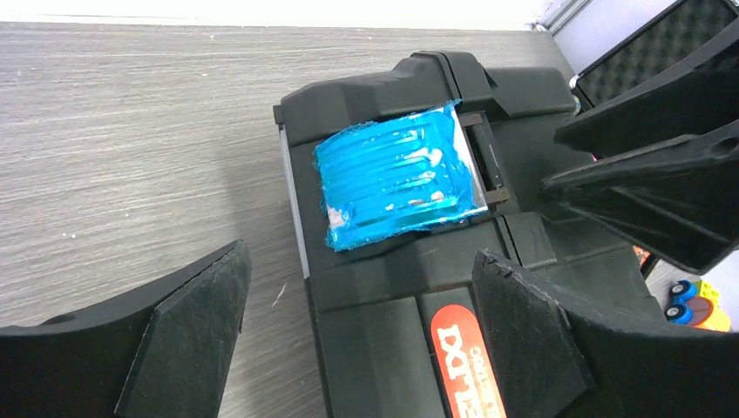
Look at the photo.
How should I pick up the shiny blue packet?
Grip it gently by its sides so the thin wrapping doesn't tear.
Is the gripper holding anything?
No, its black fingers are open and nothing is held between them.
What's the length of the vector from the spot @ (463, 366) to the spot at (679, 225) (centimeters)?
12.2 centimeters
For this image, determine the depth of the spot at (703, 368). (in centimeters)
5.0 centimeters
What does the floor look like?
Greyish wood-grain surface
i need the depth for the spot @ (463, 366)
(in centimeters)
18.5 centimeters
